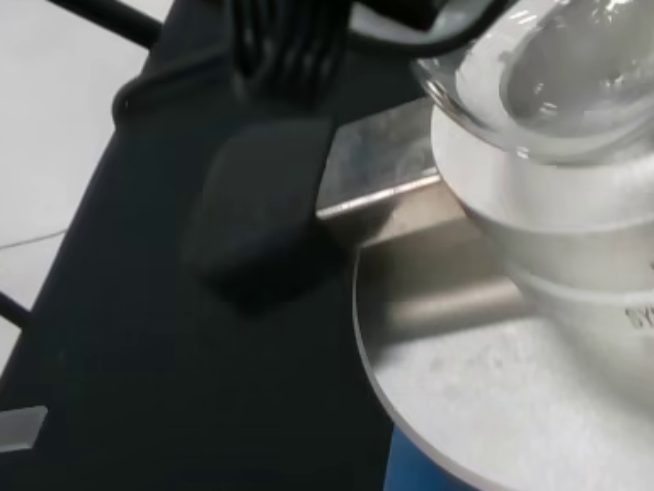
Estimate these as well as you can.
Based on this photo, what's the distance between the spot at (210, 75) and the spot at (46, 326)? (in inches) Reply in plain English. Estimated: 5.7 inches.
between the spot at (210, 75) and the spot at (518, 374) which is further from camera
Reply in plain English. the spot at (210, 75)
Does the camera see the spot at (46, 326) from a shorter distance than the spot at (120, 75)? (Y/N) Y
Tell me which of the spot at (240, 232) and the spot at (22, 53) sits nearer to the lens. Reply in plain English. Closer: the spot at (240, 232)
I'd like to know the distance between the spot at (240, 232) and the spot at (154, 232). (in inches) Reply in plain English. Around 10.1 inches.
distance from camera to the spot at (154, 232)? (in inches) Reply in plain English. Roughly 18.0 inches.
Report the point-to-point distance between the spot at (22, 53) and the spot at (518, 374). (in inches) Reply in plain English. 112.1 inches
